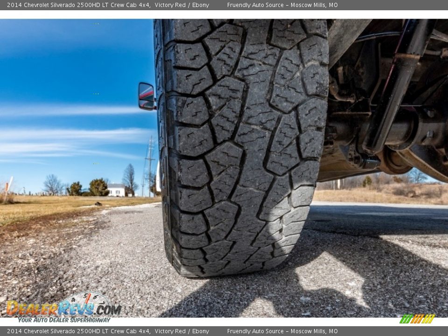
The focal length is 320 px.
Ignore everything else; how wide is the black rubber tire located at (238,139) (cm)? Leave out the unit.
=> 27.5
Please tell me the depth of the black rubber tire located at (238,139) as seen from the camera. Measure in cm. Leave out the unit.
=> 52.9
